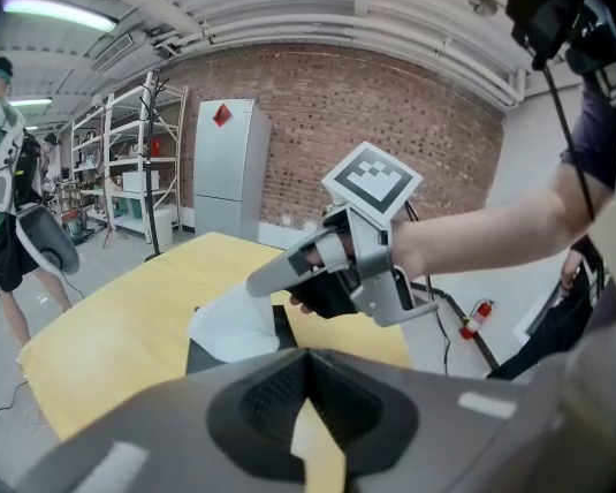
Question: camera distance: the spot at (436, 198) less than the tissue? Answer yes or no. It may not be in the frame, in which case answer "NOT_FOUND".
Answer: no

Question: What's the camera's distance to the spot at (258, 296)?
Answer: approximately 0.164 m

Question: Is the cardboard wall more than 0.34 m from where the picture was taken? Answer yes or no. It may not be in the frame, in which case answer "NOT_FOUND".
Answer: NOT_FOUND

